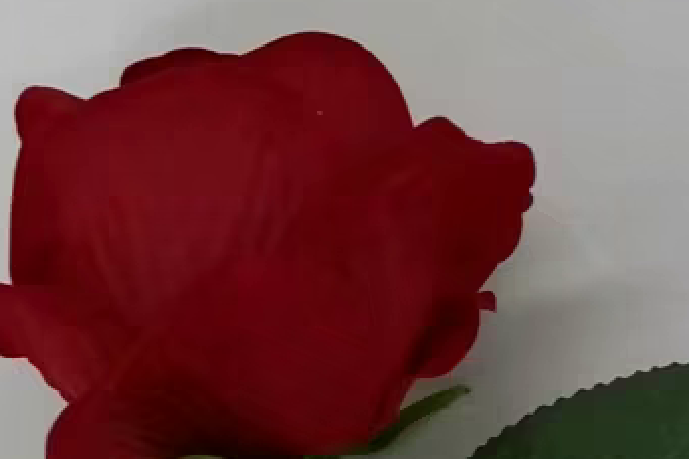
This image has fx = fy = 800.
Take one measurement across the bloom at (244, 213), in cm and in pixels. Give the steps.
Real span: about 5.6 cm
Endpoints: (206, 51), (301, 455)
Span in pixels = sqrt((301 - 206)^2 + (455 - 51)^2) = 415 px
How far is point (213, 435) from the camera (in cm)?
10.5
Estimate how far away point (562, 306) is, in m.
0.16
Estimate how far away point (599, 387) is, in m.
0.14
